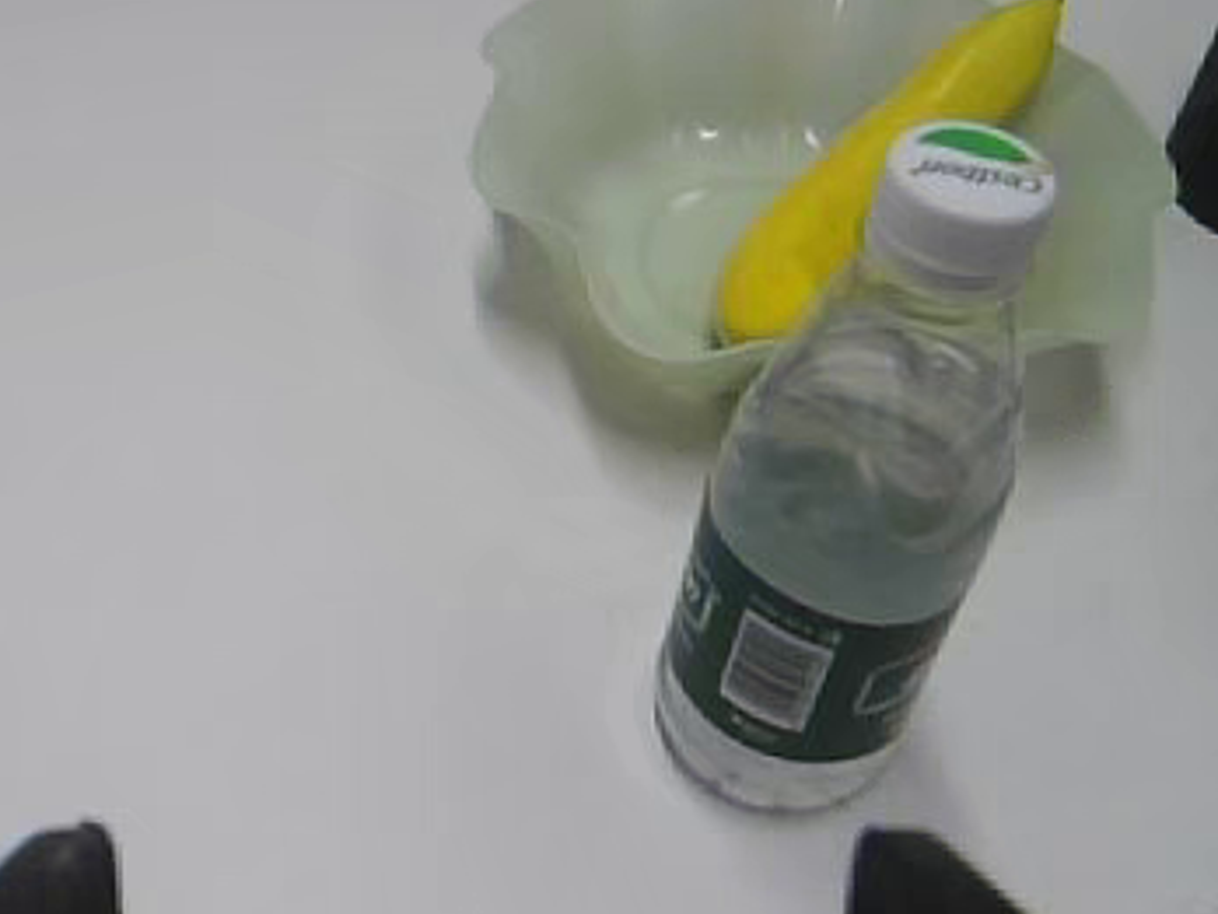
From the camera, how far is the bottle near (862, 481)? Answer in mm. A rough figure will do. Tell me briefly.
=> The depth is 338mm.
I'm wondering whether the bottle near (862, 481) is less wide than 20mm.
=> no
